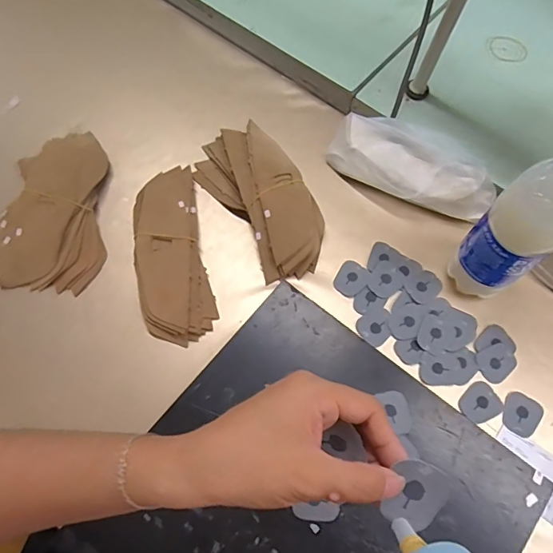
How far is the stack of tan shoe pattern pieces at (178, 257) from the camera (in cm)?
48.2
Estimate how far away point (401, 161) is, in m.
0.49
